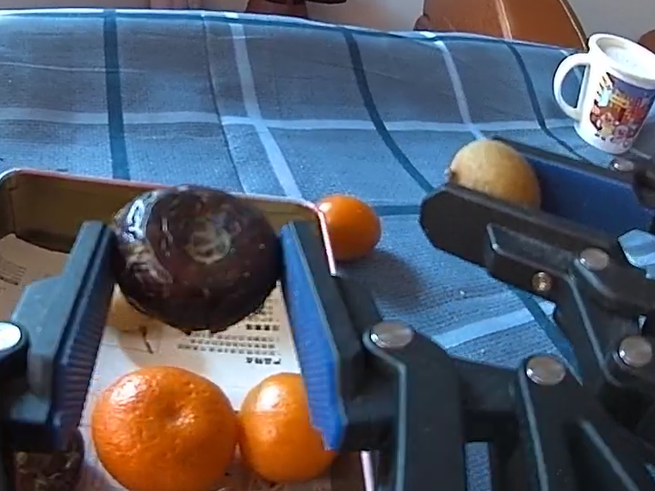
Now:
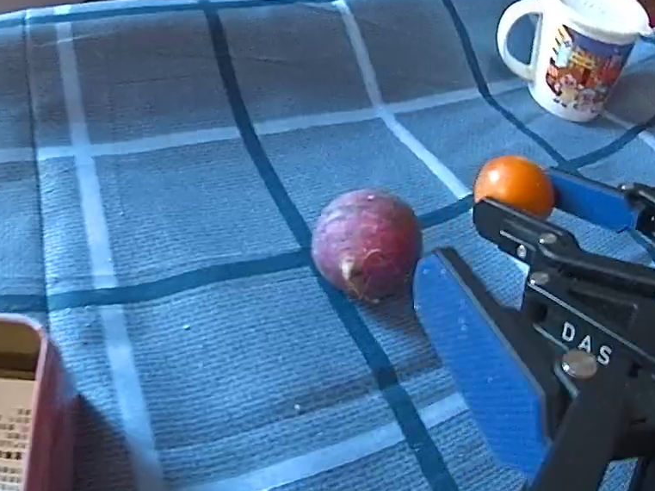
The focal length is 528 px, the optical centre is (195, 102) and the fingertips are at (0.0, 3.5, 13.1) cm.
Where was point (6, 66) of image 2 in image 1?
[188, 49]
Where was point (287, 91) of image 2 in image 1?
[404, 102]
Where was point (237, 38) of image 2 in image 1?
[367, 57]
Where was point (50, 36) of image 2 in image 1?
[225, 32]
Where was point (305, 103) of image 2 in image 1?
[418, 113]
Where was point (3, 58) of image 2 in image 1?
[186, 42]
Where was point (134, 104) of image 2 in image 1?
[294, 94]
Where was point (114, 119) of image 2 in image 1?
[279, 102]
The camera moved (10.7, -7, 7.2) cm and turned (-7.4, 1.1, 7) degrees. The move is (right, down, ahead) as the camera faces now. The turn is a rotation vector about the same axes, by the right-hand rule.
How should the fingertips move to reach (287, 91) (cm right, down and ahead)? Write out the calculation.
Same point in image 1: (404, 102)
Lens distortion: too large to triangulate
Estimated depth ≈ 36.3 cm
Right of the camera = (x − centre x) × depth / focal length = (287 − 195) × 36.3 / 528 = 6.3 cm
Down from the camera = (y − centre y) × depth / focal length = (91 − 102) × 36.3 / 528 = -0.8 cm
From the fingertips = (right, down, depth) − fingertips = (6.3, -0.8, 36.3) − (0.0, 3.5, 13.1) = (6.3, -4.3, 23.2) cm
Between the fingers? no
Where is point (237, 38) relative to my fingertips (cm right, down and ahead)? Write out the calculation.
Same point in image 1: (367, 57)
Lens distortion: too large to triangulate
Estimated depth ≈ 37.3 cm
Right of the camera = (x − centre x) × depth / focal length = (237 − 195) × 37.3 / 528 = 3.0 cm
Down from the camera = (y − centre y) × depth / focal length = (38 − 102) × 37.3 / 528 = -4.5 cm
From the fingertips = (right, down, depth) − fingertips = (3.0, -4.5, 37.3) − (0.0, 3.5, 13.1) = (3.0, -8.0, 24.2) cm
Between the fingers? no
